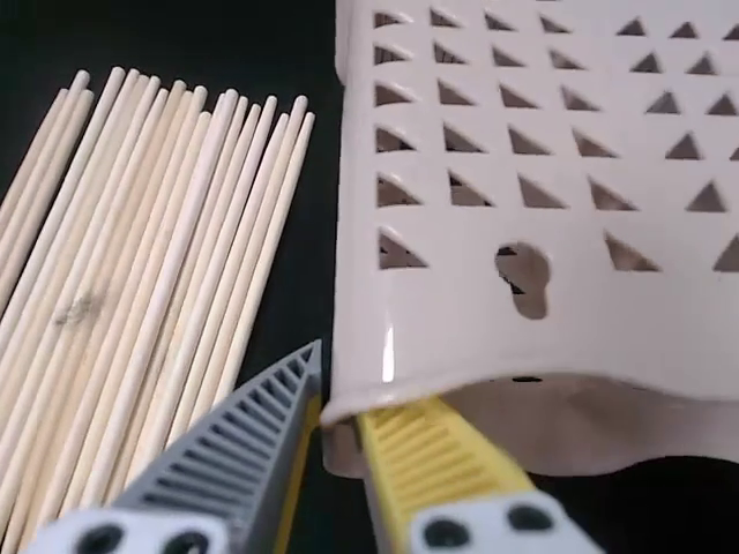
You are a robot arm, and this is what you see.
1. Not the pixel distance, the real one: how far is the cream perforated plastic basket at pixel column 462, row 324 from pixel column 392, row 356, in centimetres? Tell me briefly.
roughly 2 cm
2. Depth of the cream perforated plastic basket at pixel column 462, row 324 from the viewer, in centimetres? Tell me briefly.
The camera is 12 cm from the cream perforated plastic basket at pixel column 462, row 324.
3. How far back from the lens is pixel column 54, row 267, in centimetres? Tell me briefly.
It's about 21 cm away.
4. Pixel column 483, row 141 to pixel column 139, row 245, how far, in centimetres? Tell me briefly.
Just about 14 cm.
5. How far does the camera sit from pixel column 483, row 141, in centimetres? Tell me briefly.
15 cm.
